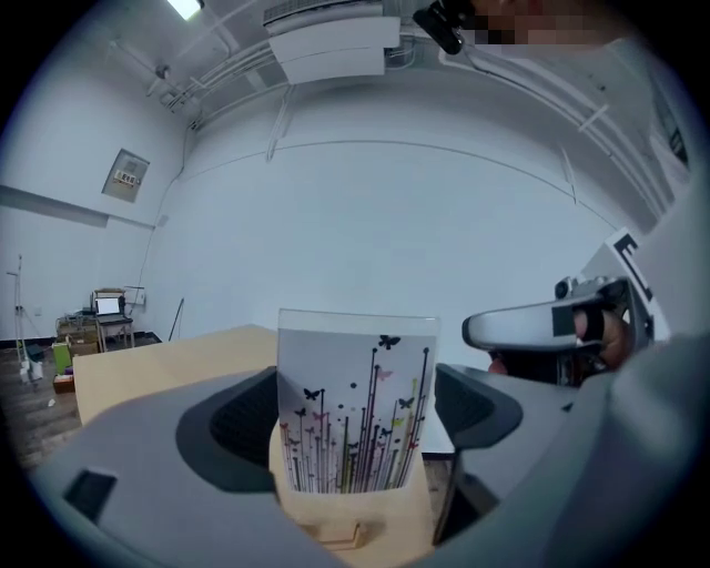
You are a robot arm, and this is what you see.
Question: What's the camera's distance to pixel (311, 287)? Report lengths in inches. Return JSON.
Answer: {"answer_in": 39}

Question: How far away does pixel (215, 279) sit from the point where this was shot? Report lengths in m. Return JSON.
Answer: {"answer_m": 1.13}

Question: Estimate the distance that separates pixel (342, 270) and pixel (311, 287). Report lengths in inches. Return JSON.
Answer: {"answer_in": 9}

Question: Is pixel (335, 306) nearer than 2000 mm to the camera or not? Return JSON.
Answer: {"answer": true}

